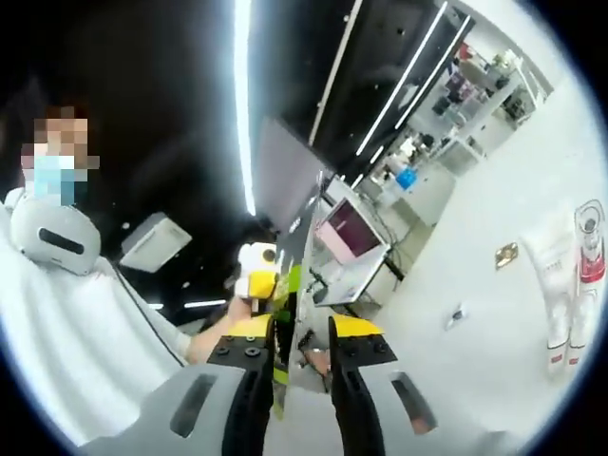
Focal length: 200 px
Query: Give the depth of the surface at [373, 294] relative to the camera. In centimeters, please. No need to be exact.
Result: roughly 197 centimeters
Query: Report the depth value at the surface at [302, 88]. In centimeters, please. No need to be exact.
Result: roughly 233 centimeters
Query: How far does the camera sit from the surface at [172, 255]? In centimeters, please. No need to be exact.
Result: roughly 268 centimeters
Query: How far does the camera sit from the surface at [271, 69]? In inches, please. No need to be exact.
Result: roughly 70 inches
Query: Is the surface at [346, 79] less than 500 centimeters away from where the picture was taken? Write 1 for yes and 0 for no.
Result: 1
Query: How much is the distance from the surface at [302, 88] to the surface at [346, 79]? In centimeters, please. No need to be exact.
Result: roughly 92 centimeters
